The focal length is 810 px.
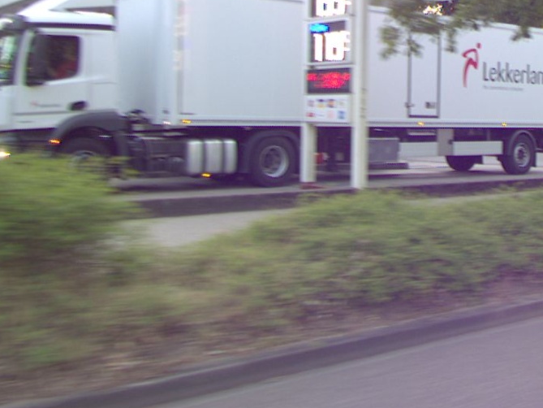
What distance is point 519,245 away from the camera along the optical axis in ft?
24.2

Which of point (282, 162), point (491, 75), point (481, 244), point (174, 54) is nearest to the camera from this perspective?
point (481, 244)

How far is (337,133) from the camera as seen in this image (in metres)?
17.5

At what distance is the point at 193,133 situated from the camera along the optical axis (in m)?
16.2

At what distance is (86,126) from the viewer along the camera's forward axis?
14.8m

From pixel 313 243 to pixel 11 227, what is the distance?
2267 millimetres

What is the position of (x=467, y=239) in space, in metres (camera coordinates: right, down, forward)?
(1.73, 0.31, 6.95)

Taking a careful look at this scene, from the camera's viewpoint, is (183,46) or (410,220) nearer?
(410,220)

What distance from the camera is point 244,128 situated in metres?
17.7

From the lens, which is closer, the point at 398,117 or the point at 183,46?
the point at 183,46

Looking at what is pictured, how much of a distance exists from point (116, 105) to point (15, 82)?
164 cm

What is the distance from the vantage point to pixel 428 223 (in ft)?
22.8

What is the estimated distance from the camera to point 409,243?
6840 mm

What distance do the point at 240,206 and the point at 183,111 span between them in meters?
3.83

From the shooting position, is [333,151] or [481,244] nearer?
[481,244]

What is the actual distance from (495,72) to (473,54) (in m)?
0.88

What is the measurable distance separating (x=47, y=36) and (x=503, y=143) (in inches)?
426

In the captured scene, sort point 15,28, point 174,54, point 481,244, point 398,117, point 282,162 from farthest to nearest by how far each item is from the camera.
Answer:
1. point 398,117
2. point 282,162
3. point 174,54
4. point 15,28
5. point 481,244

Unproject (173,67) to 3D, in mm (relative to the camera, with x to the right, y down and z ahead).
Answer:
(-1712, -2366, 14755)

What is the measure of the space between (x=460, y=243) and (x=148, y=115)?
9.77 metres

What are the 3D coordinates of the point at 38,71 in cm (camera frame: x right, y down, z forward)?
(-373, -209, 1382)

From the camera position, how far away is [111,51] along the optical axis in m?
14.3

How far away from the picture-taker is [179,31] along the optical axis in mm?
14611
